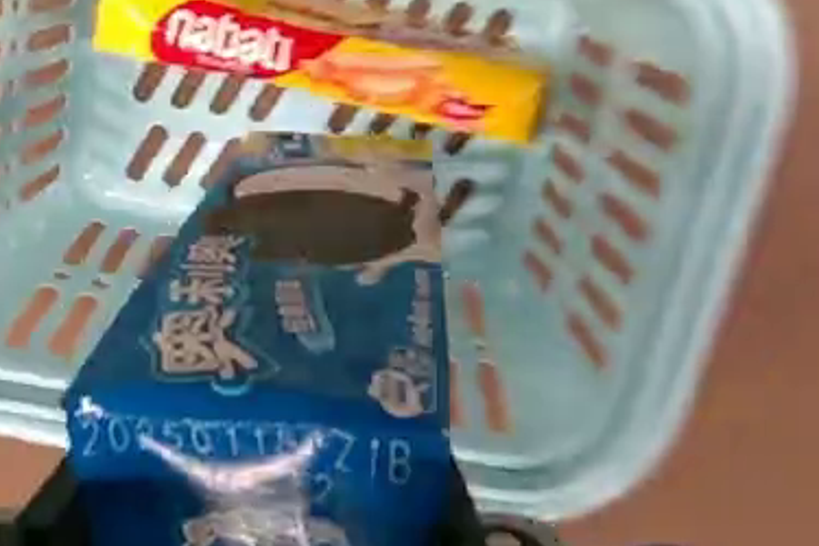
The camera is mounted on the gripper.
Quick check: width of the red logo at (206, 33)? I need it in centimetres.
2.5cm
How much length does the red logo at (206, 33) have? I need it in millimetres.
73mm
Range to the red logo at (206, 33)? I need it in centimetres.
36.4cm
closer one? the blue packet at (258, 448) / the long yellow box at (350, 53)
the blue packet
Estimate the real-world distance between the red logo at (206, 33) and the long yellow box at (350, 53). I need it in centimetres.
6.2cm
